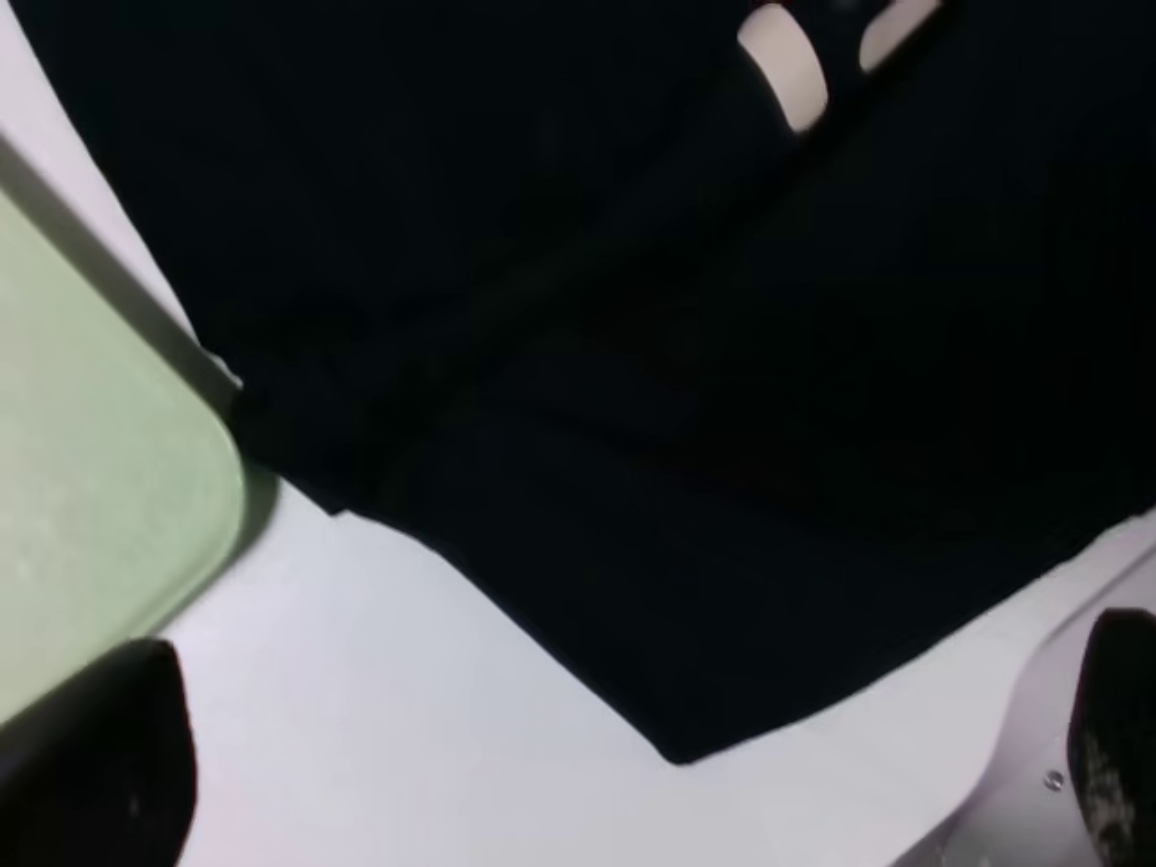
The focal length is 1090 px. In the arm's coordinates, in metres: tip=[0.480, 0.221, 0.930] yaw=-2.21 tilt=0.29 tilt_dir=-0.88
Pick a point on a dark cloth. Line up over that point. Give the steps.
Dark cloth: pixel (745, 407)
Spot straight below the gripper: (548, 460)
Error right in the picture ~ 0.058 m
Error up in the picture ~ 0.014 m
Picture right, in the arm's axes = (cos(yaw), sin(yaw)) = (cos(-2.21), sin(-2.21)) = (-0.597, -0.803)
Picture up, in the arm's axes = (-sin(yaw), cos(yaw)) = (0.803, -0.597)
Move = error right * picture right + error up * picture up = 0.058 * (-0.597, -0.803) + 0.014 * (0.803, -0.597) = (-0.023, -0.055) m
Target = tip + move = (0.480, 0.221) + (-0.023, -0.055) = (0.457, 0.166) m
Distance to move = sqrt((-0.023)**2 + (-0.055)**2) = 0.060 m
Lined up before moving (within 0.02 m)? 0.060 >= 0.02, so no
